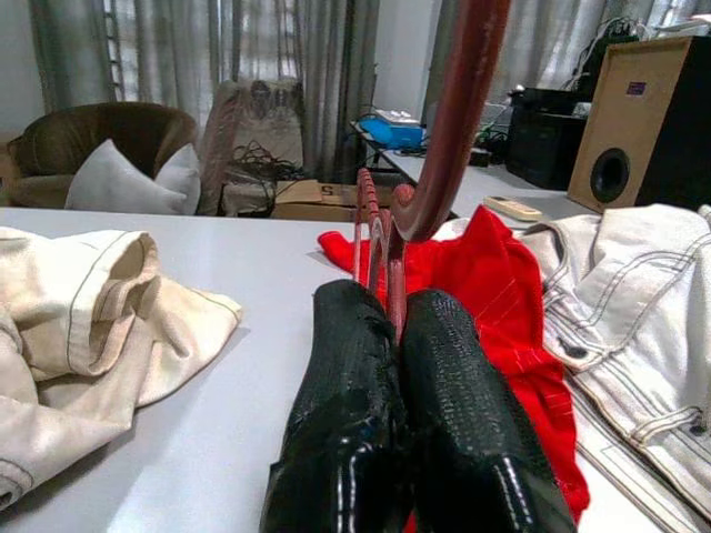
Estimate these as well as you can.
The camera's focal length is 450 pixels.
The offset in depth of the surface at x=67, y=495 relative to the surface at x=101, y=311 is -5 cm.
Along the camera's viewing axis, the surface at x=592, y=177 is 99 cm out.
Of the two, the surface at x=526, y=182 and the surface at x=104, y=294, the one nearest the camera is the surface at x=104, y=294.
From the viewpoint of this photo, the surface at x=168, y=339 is 38 cm away.
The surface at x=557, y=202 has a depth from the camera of 102 cm.
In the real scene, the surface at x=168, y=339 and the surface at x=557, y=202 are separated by 91 cm, point to point.
